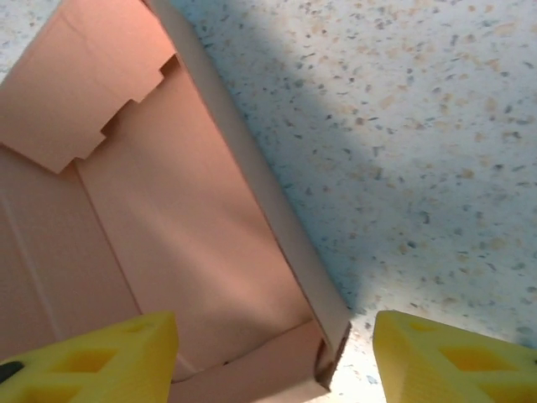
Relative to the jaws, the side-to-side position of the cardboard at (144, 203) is 0.065 m left.
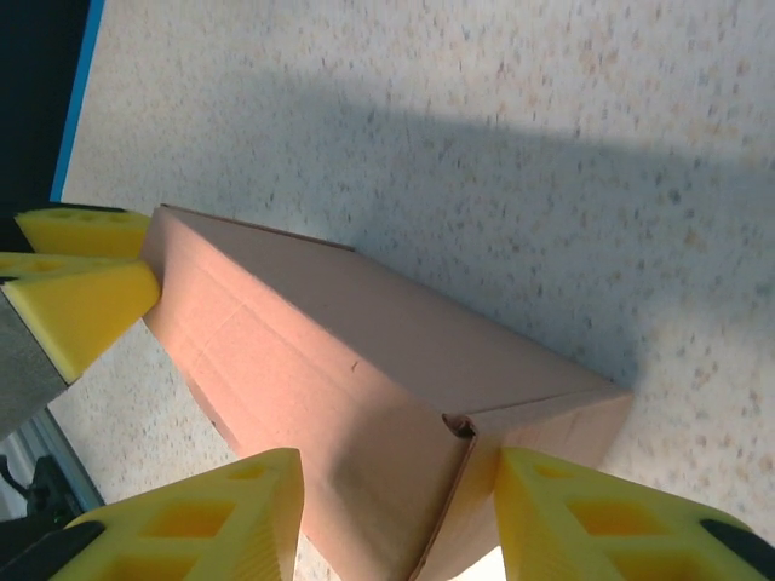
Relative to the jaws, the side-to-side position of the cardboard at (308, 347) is 0.020 m left.
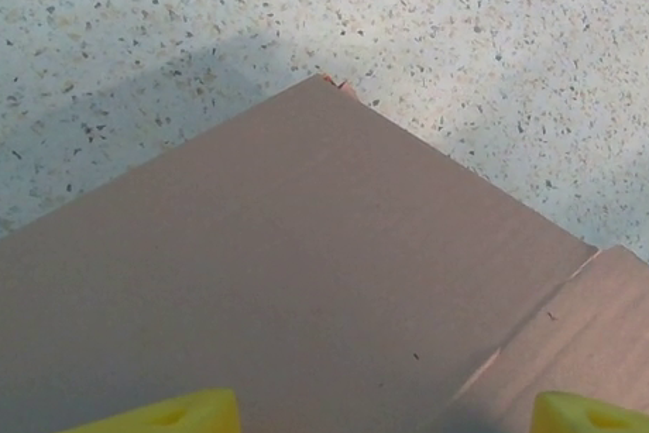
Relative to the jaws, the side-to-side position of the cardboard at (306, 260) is 0.018 m left.
